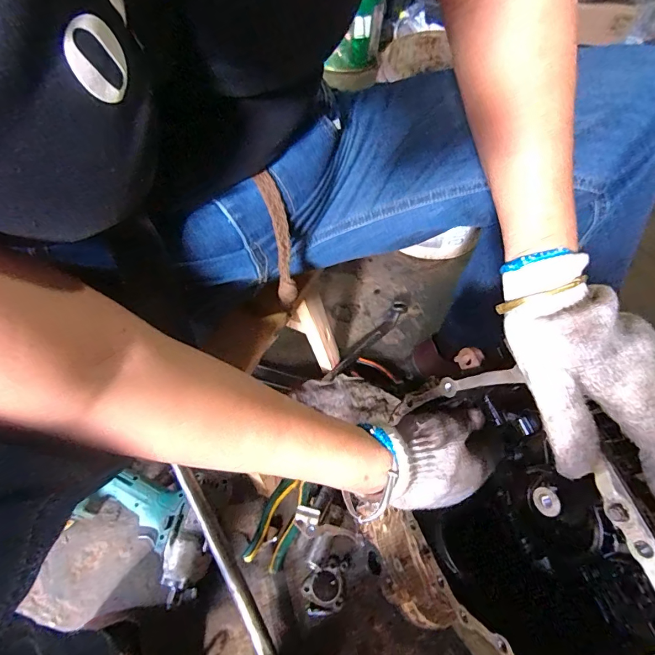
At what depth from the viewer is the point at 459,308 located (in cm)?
56.7

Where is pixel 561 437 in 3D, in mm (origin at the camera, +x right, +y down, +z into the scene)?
(139, 65, 239)

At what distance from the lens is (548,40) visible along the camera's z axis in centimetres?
23.7

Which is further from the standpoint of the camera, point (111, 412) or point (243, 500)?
point (243, 500)

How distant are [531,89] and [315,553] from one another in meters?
0.517

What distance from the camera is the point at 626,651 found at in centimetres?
31.4

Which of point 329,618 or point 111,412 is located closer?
point 111,412

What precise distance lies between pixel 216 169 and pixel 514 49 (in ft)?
0.656

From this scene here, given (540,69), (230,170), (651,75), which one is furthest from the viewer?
(651,75)

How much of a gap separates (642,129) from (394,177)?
0.215 metres

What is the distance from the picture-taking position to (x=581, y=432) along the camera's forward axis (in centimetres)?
23.3

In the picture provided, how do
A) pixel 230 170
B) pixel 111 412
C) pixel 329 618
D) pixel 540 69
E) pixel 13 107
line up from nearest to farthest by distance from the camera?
pixel 13 107
pixel 111 412
pixel 540 69
pixel 230 170
pixel 329 618

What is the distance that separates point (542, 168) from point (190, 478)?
479 mm

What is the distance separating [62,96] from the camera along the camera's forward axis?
0.129 m

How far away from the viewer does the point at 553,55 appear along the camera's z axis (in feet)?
0.786

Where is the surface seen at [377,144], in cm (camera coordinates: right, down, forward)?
(4.8, -17.4, 38.3)

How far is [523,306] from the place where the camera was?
0.265 m

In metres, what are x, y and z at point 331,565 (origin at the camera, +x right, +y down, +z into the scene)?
(0.005, 0.300, 0.507)

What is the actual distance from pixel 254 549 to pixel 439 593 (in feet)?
0.781

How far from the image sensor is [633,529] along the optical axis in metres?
0.228

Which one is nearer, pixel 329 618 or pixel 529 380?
pixel 529 380

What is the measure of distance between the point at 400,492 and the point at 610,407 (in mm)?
145

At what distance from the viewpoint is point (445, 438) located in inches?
12.45
